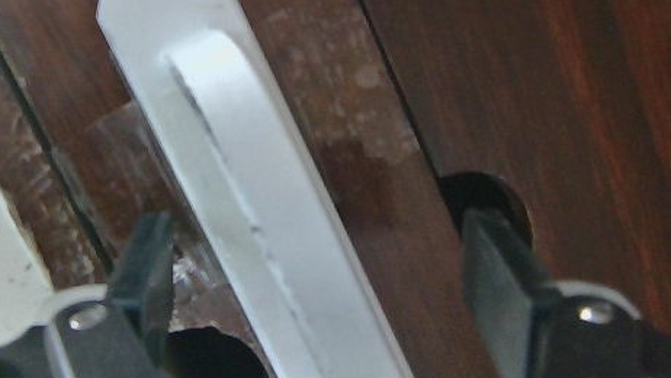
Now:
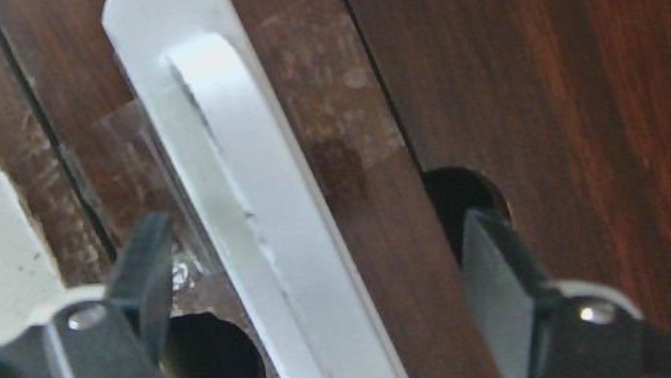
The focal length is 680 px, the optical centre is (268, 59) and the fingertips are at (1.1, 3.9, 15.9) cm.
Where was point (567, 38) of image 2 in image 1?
[591, 35]
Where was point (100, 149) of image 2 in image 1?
[96, 154]
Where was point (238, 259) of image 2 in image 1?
[243, 270]
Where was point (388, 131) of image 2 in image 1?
[402, 134]
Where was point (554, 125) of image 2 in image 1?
[576, 128]
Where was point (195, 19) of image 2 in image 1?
[196, 14]
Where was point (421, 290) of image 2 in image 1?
[436, 301]
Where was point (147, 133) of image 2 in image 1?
[145, 136]
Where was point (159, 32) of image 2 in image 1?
[157, 29]
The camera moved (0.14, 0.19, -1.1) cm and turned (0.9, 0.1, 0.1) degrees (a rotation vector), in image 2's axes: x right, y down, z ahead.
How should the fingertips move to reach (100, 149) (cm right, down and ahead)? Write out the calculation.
Same point in image 1: (96, 154)
Lens distortion: small
Without the rotation = (96, 154) rotated by (-0.9, -0.1, -0.1) degrees = (95, 165)
Disparity in y = 165 - 149 = 16 px
Pixels from centre = 165 - 59 = 106 px
Depth = (focal length * move down - pixels from centre * move ahead) / disparity = (680 * 0.19 - 106 * (-1.1)) / 16 = (129.2 - (-116.6)) / 16 = 245.8 / 16 = 15.4 cm
Right of the camera = (x - centre x) * depth / focal length = (100 - 268) * 15.4 / 680 = -3.8 cm
Down from the camera = (y - centre y) * depth / focal length = (149 - 59) * 15.4 / 680 = 2.0 cm
Offset = (right, down, depth) - fingertips = (-3.8, 2.0, 15.4) - (1.1, 3.9, 15.9) = (-4.9, -1.9, -0.5) cm
Between the fingers? no
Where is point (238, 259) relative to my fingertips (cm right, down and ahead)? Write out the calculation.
Same point in image 1: (243, 270)
Lens distortion: small
Without the rotation = (243, 270) rotated by (-0.9, -0.1, -0.1) degrees = (242, 282)
Disparity in y = 282 - 259 = 23 px
Pixels from centre = 282 - 59 = 223 px
Depth = (focal length * move down - pixels from centre * move ahead) / disparity = (680 * 0.19 - 223 * (-1.1)) / 23 = (129.2 - (-245.3)) / 23 = 374.5 / 23 = 16.3 cm
Right of the camera = (x - centre x) * depth / focal length = (238 - 268) * 16.3 / 680 = -0.7 cm
Down from the camera = (y - centre y) * depth / focal length = (259 - 59) * 16.3 / 680 = 4.8 cm
Offset = (right, down, depth) - fingertips = (-0.7, 4.8, 16.3) - (1.1, 3.9, 15.9) = (-1.8, 0.9, 0.4) cm
Between the fingers? yes
